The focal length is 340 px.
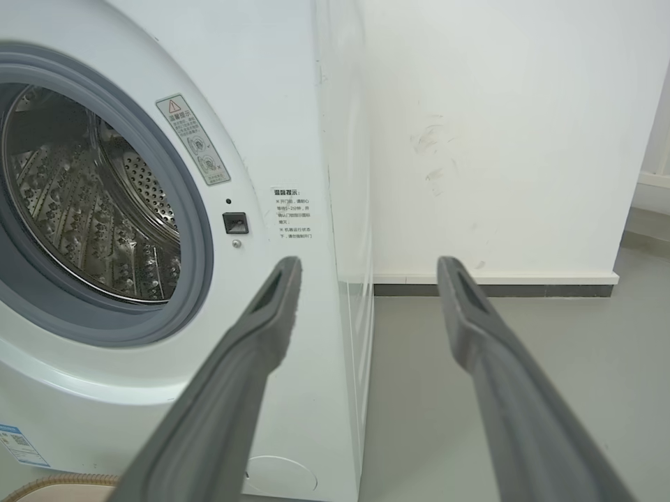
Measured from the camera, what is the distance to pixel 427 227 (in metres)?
0.953

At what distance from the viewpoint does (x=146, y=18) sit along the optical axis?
26.8cm

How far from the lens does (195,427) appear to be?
0.219 ft

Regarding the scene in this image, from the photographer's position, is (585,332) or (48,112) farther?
(585,332)

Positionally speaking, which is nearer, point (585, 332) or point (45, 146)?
point (45, 146)

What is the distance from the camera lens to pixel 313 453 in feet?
1.587

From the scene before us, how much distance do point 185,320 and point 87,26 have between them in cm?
30.6

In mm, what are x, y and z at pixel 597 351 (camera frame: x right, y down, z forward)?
(623, 239, 763)

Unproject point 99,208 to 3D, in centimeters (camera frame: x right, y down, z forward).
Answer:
(-47.9, -8.8, 73.6)

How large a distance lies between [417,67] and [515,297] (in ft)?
2.272

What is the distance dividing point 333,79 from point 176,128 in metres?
0.151

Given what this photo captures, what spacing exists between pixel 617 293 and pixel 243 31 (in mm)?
1160

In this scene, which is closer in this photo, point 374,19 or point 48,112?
point 48,112

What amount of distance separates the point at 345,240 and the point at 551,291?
0.840 m

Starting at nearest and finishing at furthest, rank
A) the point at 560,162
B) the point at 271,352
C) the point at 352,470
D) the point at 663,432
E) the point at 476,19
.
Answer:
the point at 271,352, the point at 352,470, the point at 663,432, the point at 476,19, the point at 560,162

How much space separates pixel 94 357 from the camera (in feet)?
1.601

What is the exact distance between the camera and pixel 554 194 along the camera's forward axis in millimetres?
843

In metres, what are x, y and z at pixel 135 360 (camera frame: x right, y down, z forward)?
(-0.265, 0.145, 0.478)

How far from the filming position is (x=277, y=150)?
0.296m

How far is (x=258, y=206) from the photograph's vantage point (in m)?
0.324

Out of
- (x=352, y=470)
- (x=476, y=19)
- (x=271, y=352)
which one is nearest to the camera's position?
(x=271, y=352)

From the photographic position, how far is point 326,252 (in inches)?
13.18

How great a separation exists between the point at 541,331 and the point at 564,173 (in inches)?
16.10
